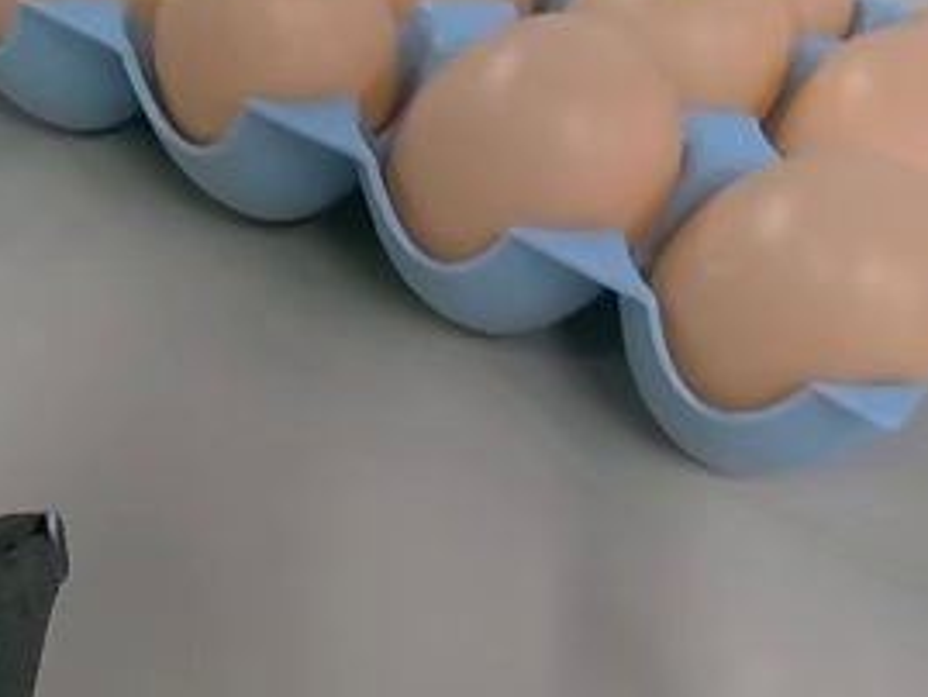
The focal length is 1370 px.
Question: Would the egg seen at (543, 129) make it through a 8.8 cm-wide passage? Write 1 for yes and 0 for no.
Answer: 1

